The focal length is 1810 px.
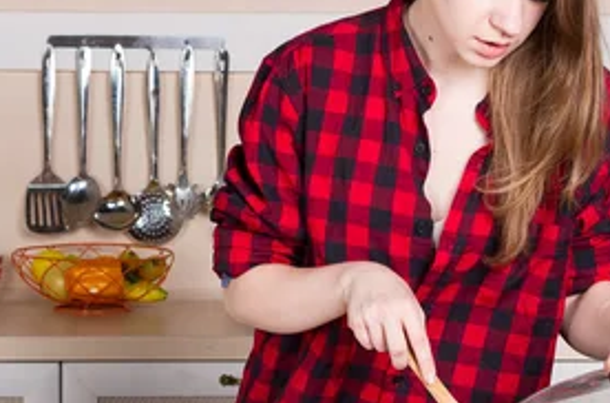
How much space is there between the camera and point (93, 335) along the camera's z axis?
3112 mm

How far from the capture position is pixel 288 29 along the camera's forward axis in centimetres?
367

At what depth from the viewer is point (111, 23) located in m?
3.66

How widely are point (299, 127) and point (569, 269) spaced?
1.23 feet

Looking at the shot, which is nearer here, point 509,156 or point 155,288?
point 509,156

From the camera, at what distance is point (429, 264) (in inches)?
82.0

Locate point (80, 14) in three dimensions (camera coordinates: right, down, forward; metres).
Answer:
(-0.46, -0.38, 3.66)

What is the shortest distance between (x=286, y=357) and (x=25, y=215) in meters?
1.61

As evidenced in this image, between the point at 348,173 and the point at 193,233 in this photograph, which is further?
the point at 193,233

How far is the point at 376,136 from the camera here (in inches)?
81.4

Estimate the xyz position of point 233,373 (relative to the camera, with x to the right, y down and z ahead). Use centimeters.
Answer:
(-13, 30, 316)

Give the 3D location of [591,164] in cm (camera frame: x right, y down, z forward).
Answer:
(32, -4, 207)

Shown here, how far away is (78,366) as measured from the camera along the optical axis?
3.10 metres

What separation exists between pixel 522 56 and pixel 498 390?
1.29ft

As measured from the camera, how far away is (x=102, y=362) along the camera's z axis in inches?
122

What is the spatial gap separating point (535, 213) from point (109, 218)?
171 cm

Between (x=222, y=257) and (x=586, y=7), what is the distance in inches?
19.2

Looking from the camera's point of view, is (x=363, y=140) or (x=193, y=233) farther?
(x=193, y=233)

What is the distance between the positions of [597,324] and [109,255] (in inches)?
65.7

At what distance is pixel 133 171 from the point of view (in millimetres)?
3702

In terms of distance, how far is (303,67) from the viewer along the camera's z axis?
2063 millimetres
